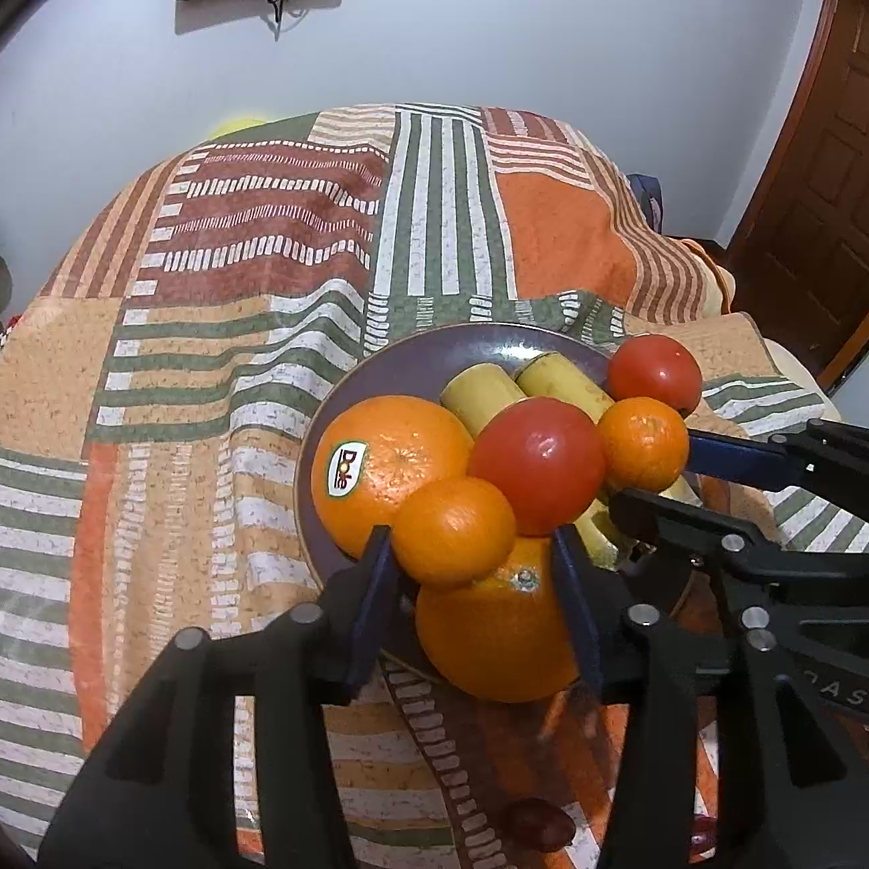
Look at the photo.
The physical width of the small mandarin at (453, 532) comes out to 3.4 centimeters.
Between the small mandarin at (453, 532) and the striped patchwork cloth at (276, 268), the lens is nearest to the small mandarin.
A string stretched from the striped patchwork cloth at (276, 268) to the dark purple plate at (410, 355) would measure 11.5 centimeters.
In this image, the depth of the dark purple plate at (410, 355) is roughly 22.4 centimeters.
